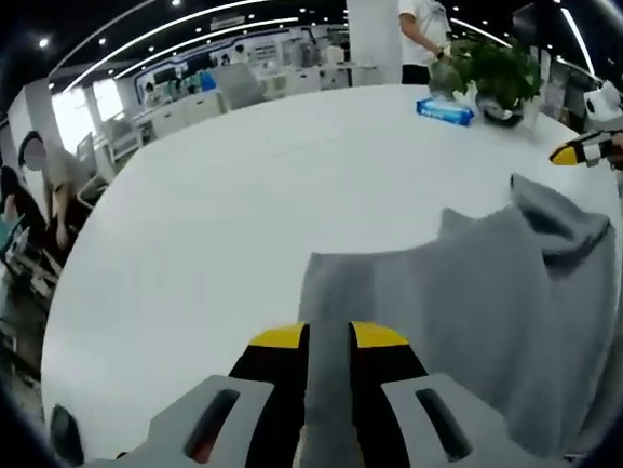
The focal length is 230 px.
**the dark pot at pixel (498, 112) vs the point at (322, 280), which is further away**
The dark pot at pixel (498, 112) is farther.

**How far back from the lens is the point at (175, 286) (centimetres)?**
Its depth is about 21.3 cm.

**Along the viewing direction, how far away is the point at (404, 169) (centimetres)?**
That's 32.2 cm.

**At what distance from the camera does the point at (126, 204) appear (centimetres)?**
The point at (126, 204) sits about 37.6 cm away.

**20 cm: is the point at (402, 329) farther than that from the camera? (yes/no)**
no

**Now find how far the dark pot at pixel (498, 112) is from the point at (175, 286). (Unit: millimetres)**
Estimated: 849 mm.

